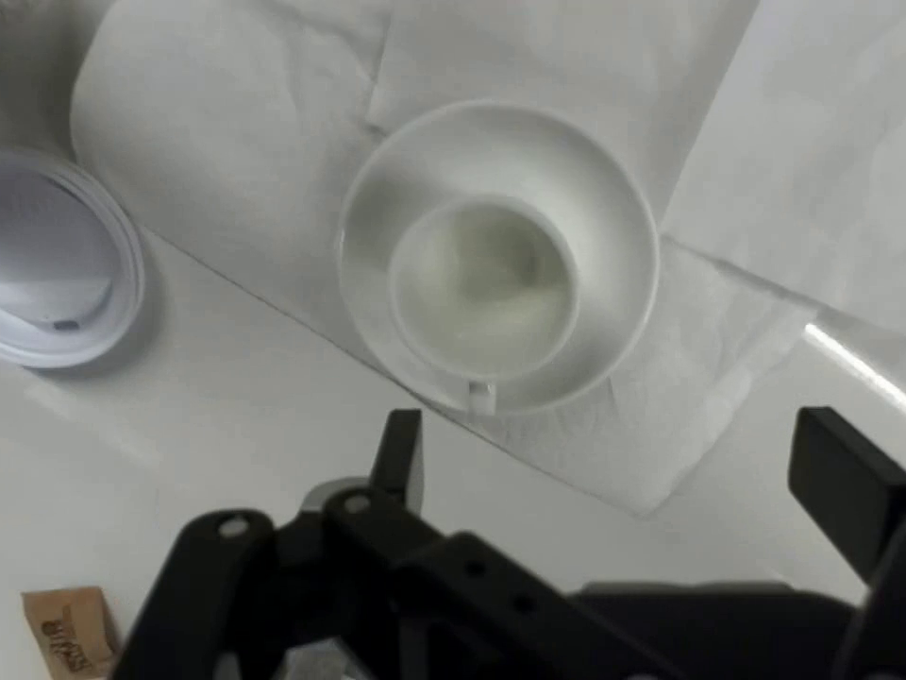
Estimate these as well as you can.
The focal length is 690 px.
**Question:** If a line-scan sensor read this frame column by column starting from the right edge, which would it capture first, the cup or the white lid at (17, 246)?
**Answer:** The cup

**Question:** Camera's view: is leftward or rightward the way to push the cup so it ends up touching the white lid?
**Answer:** Leftward

